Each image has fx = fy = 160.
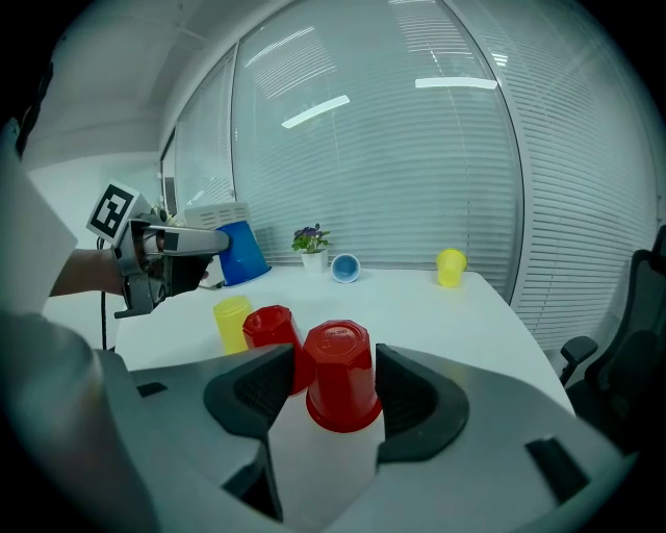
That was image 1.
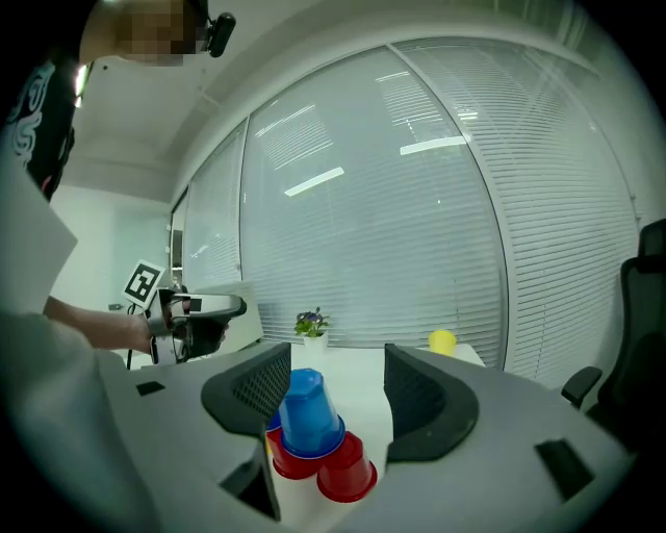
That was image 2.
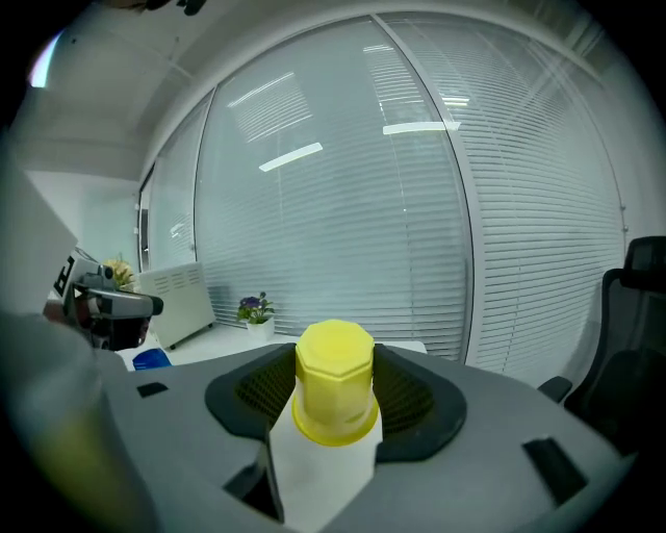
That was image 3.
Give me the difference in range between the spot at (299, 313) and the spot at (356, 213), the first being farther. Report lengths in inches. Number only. 3.4
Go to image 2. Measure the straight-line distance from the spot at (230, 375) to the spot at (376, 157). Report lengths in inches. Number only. 25.5
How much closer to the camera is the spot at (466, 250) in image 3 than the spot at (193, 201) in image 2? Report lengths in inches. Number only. 34.7
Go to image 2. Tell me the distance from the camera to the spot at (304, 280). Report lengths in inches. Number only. 24.0
